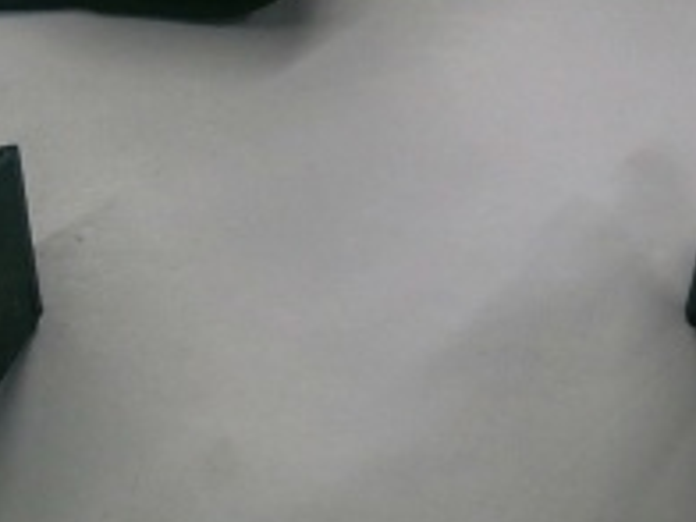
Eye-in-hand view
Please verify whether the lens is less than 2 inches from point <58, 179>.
nope
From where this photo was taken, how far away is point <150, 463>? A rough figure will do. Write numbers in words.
four inches
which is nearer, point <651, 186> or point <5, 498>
point <5, 498>
